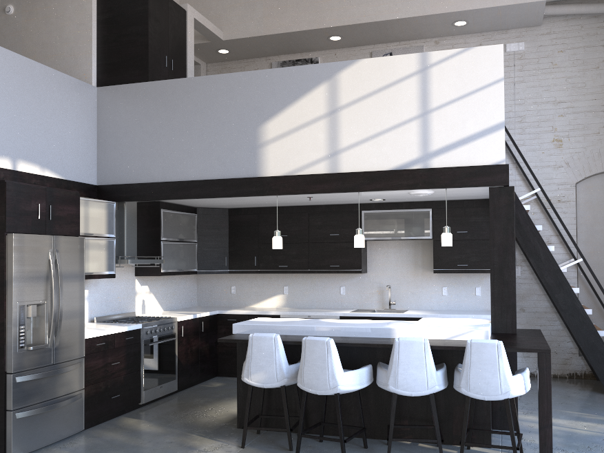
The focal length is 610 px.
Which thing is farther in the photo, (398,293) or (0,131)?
(398,293)

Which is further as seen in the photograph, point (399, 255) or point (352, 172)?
point (399, 255)

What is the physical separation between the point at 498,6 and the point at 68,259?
5.71 m

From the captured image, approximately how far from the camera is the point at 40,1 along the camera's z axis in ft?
23.7

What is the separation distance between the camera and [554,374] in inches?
305

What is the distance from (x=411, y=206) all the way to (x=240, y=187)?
2.49 metres

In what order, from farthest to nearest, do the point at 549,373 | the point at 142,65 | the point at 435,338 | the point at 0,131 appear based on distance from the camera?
the point at 142,65 → the point at 0,131 → the point at 435,338 → the point at 549,373

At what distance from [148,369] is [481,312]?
3951 mm

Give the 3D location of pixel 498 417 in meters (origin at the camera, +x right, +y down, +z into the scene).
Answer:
(1.76, 1.72, 5.39)

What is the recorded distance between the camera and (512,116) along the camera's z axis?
319 inches

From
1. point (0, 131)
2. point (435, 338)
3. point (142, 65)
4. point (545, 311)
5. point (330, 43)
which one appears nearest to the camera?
point (435, 338)

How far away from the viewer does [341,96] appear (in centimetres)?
603

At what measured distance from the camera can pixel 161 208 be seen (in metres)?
7.50

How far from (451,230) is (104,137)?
424 centimetres

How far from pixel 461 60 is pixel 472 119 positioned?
0.56 m

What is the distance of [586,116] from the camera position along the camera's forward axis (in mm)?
7818

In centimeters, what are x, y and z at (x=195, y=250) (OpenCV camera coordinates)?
(-143, 33, 828)

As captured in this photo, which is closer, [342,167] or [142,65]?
[342,167]

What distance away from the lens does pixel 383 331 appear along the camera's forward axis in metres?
5.19

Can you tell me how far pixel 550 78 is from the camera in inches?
314

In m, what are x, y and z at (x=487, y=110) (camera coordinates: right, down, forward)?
(1.70, -1.06, 5.58)

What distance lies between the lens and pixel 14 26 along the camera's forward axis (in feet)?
24.0

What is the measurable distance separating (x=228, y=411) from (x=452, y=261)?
10.7 feet
